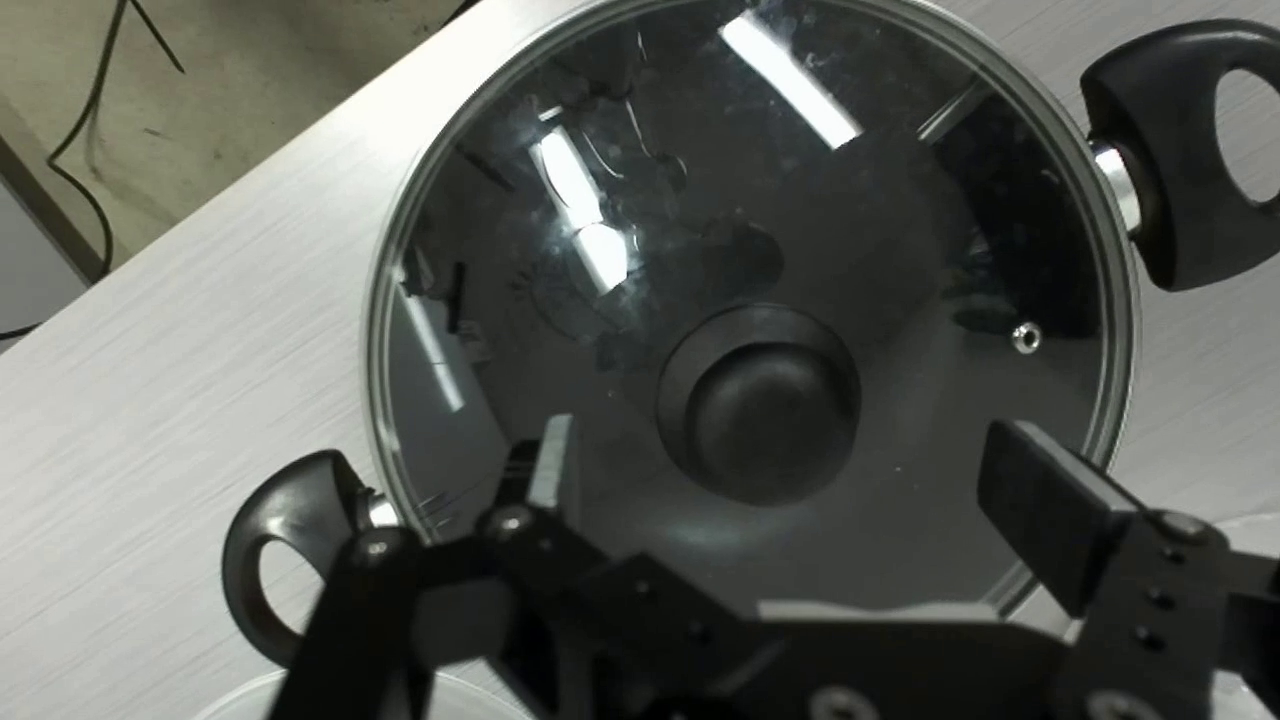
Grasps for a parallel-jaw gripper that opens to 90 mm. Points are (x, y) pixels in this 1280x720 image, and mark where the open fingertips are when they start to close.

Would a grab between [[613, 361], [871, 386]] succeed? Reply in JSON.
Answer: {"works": true}

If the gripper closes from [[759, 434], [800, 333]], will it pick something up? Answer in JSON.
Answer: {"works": false, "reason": "too_narrow"}

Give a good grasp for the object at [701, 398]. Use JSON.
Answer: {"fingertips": [[625, 436], [864, 316]]}

